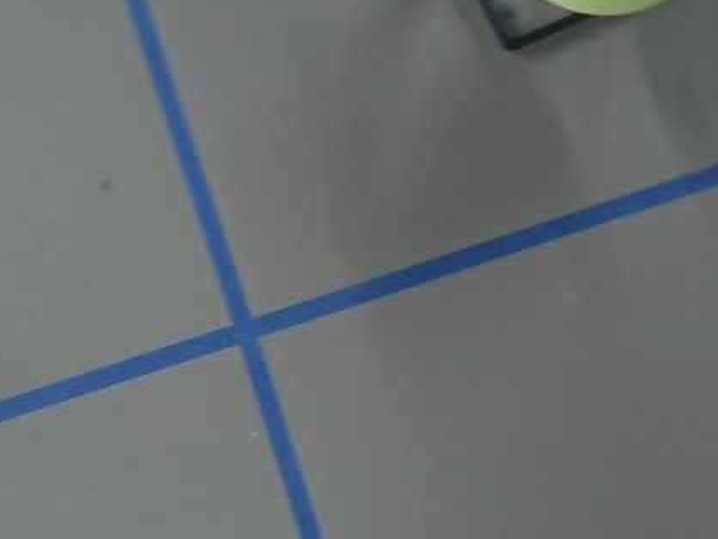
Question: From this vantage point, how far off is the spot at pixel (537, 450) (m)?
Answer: 0.379

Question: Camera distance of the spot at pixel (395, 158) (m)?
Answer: 0.398

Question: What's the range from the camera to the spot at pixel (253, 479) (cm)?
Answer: 38.5

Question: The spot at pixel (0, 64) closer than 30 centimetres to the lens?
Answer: no

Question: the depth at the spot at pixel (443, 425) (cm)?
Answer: 38.3

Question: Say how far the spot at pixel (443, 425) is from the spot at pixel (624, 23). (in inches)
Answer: 8.6

